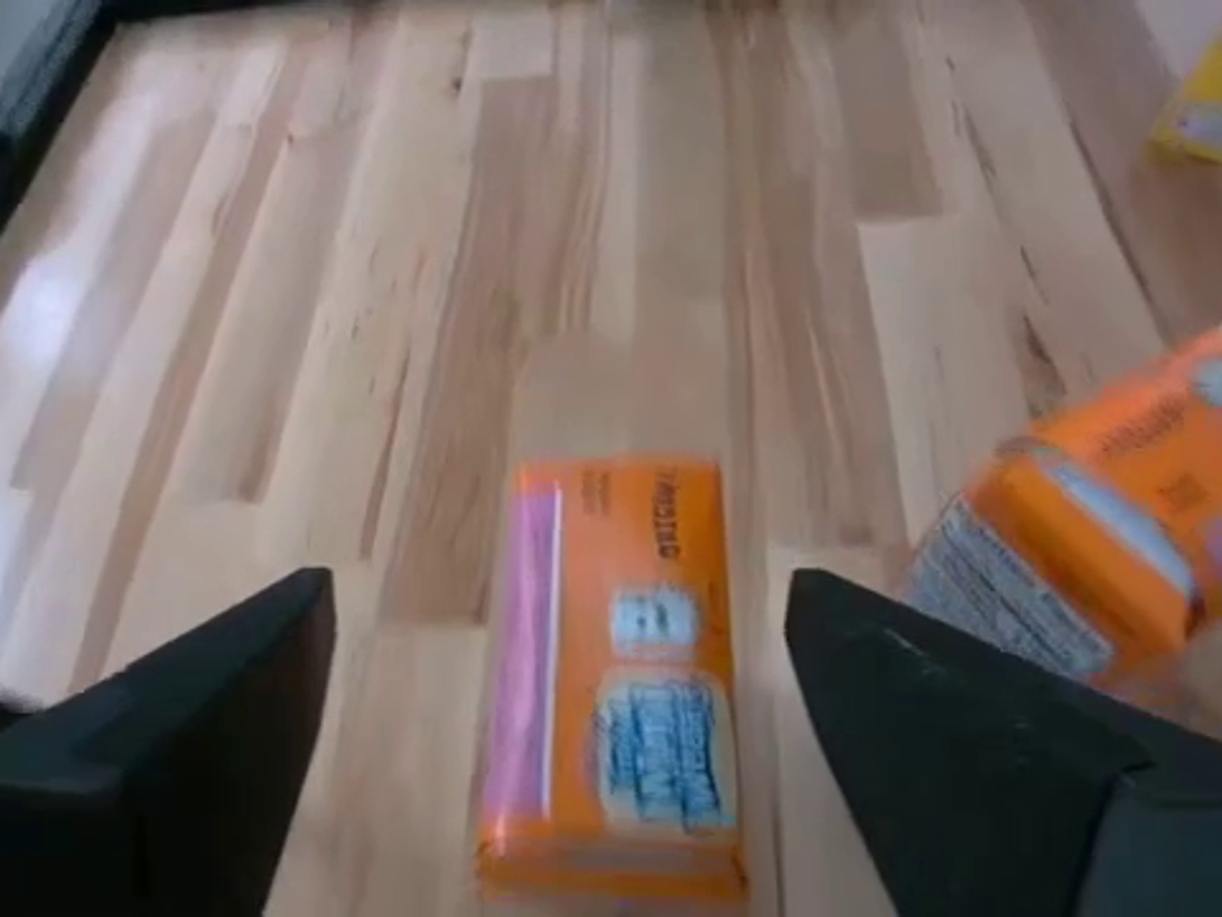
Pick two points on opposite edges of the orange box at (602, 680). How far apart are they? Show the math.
Real span ≈ 3.6 cm
Endpoints: (497, 680), (731, 680)
Span in pixels = 731 - 497 = 234 px
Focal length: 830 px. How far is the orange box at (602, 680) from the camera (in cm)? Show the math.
Depth = focal length * real span / span in pixels = 830 * 3.6 / 234 = 12.8 cm
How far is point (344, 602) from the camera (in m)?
0.282
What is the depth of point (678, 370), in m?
0.309
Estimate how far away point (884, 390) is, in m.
0.289
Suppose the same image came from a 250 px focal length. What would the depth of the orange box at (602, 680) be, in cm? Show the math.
Depth = focal length * real span / span in pixels = 250 * 3.6 / 234 = 3.8 cm
